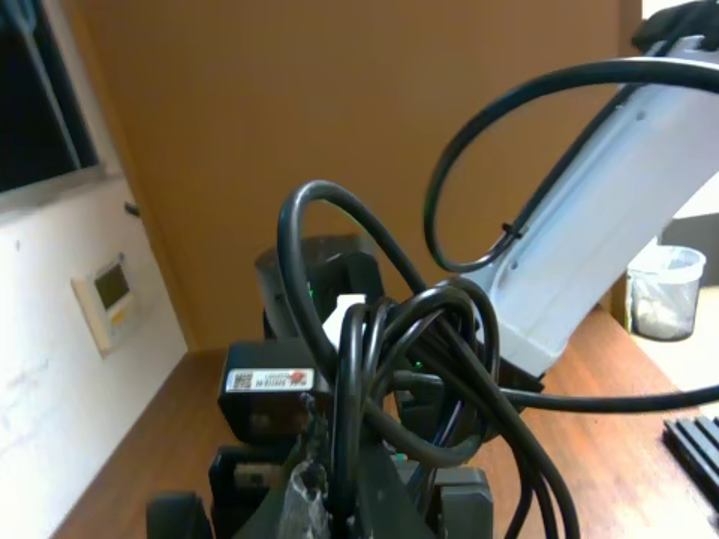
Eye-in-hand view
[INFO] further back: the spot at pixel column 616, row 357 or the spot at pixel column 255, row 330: spot at pixel column 255, row 330
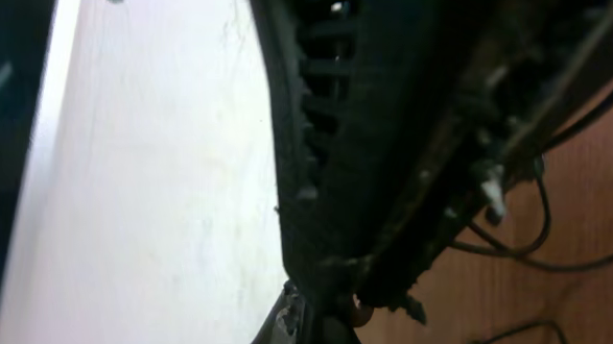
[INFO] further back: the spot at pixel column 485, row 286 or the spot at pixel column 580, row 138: spot at pixel column 485, row 286
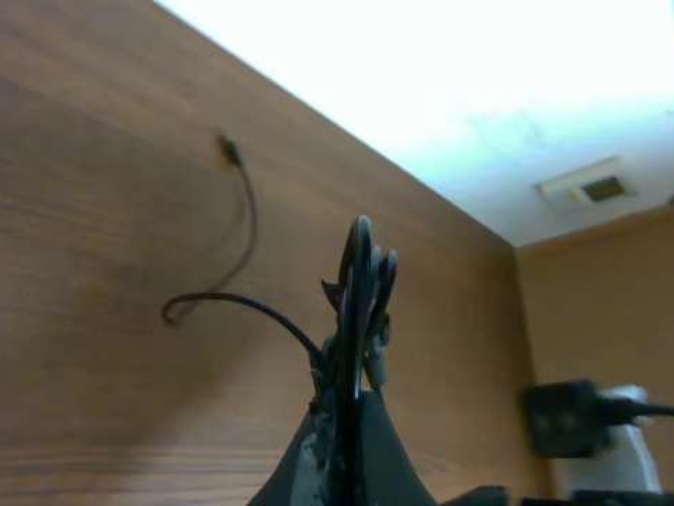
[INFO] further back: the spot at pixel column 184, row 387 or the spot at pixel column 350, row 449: spot at pixel column 184, row 387
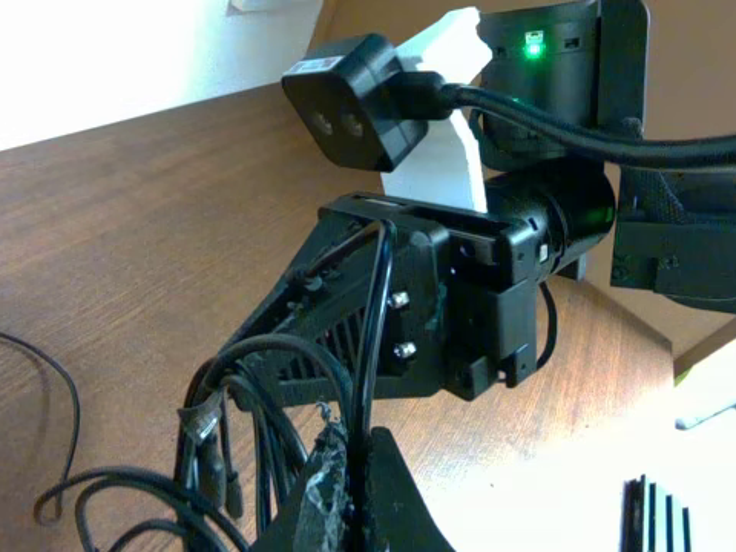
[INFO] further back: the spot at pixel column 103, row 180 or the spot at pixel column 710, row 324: spot at pixel column 710, row 324
